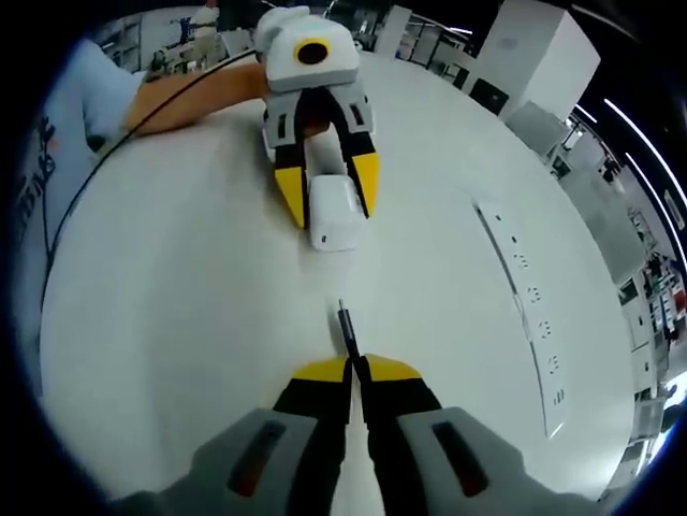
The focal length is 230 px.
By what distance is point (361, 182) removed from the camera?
16.5 centimetres

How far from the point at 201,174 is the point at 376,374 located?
0.788 ft

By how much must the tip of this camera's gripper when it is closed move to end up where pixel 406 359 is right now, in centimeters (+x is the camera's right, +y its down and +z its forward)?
(2.3, 1.3, 1.3)

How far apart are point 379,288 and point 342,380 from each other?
0.089 meters

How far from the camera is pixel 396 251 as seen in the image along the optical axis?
0.617 feet

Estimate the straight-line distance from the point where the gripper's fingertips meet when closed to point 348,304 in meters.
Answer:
0.039

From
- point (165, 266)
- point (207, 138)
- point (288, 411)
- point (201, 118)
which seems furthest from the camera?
point (201, 118)

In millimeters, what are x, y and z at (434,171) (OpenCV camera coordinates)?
(105, -116, 275)

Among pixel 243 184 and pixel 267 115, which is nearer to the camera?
pixel 267 115

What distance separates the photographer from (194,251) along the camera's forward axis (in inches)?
5.70

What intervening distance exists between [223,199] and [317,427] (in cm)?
19.3

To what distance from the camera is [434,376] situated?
5.41 inches

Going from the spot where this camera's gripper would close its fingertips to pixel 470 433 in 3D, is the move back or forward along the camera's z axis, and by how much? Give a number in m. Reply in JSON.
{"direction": "back", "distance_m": 0.081}

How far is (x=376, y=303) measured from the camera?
0.520ft

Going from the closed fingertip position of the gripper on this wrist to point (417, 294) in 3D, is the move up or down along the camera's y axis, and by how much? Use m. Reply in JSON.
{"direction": "up", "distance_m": 0.028}

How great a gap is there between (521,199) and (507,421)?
35.7 centimetres

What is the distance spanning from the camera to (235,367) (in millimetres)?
113

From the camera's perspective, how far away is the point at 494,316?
0.175m

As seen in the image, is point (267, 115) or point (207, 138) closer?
point (267, 115)

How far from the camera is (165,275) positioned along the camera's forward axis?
0.419 feet

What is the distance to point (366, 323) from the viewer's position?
14.9 cm

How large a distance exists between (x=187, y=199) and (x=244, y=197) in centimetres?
6.1

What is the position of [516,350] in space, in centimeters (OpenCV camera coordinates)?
(15.2, 8.7, 16.0)

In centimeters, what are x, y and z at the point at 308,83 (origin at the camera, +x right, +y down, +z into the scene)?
(-3.9, -14.8, 14.7)

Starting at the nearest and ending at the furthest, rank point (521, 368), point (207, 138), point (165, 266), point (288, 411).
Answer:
point (288, 411)
point (165, 266)
point (521, 368)
point (207, 138)

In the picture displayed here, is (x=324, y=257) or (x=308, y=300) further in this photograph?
(x=324, y=257)

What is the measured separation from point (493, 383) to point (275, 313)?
17.8cm
